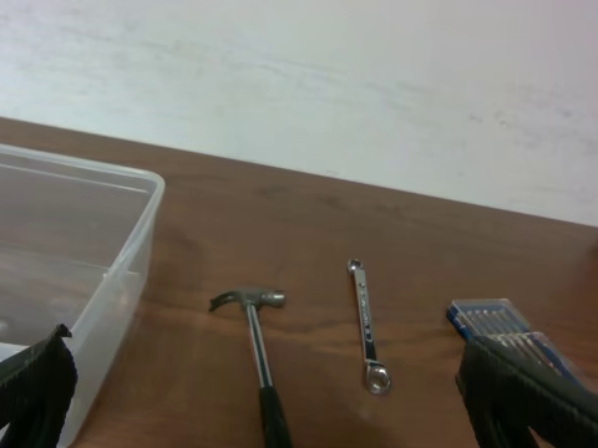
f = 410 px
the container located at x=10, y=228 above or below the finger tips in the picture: above
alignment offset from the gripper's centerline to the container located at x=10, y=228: 21.9cm left; 7.7cm down
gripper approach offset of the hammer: 22.6cm
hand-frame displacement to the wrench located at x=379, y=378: 8.9cm right; 16.8cm down; 16.2cm forward
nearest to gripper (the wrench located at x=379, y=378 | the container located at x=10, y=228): the wrench
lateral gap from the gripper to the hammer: 0.9cm left
